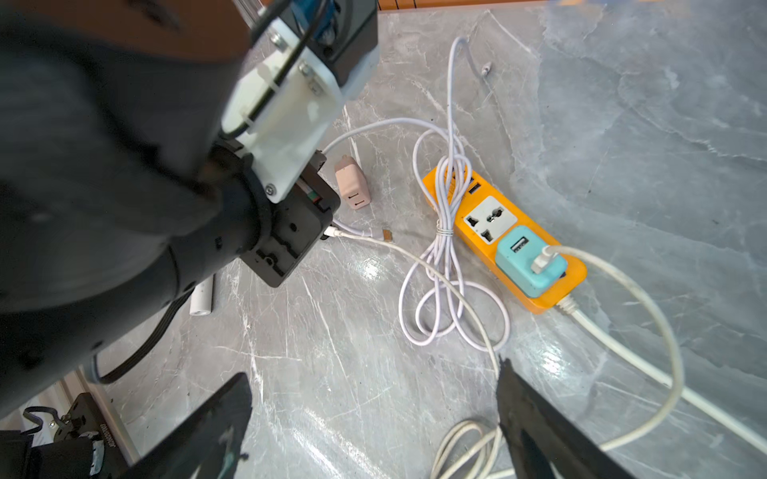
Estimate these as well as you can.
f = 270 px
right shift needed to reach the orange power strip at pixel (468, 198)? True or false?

True

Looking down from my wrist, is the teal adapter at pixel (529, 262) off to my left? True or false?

False

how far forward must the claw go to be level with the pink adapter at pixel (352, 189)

Measured along the approach axis, the fingertips are short of the pink adapter at pixel (352, 189) by 233 mm.

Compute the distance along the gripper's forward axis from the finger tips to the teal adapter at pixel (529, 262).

Along the tool axis, the teal adapter at pixel (529, 262) sits beyond the tool tip by 94 mm.

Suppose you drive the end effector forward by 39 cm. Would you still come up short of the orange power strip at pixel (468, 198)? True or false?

False

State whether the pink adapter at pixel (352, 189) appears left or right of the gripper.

With the gripper as reference, the pink adapter at pixel (352, 189) sits to the left.

